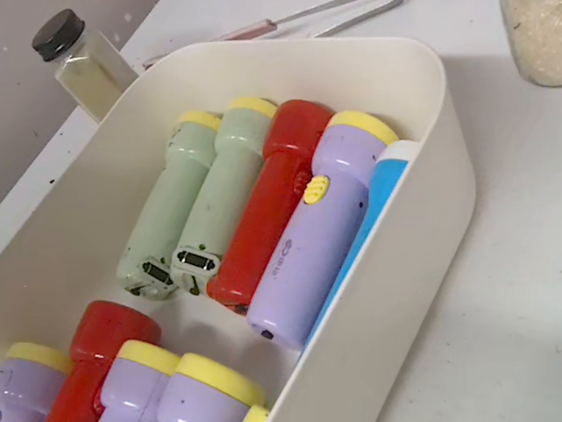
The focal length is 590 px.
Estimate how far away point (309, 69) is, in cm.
33.8
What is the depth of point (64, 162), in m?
0.577
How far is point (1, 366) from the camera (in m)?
0.341
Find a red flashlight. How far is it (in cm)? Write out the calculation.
Position in the image: (303, 118)
Opposite edges: (229, 307), (310, 101)
Apparent size = √((310 − 229)² + (307 − 101)²) = 221 px
Real size ≈ 12.2 cm
Depth = focal length × real size / apparent size = 590 × 12.2 / 221 = 32.6 cm
